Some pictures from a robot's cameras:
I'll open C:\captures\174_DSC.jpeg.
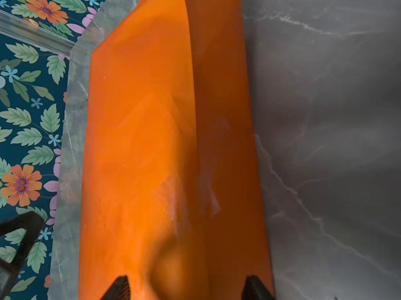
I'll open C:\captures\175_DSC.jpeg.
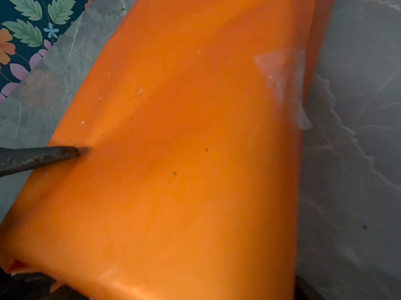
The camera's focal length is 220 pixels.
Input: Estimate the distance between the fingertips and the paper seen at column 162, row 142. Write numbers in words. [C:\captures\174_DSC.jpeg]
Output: Six centimetres
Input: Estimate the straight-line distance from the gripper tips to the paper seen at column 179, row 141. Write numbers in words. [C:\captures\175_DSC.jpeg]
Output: Six centimetres
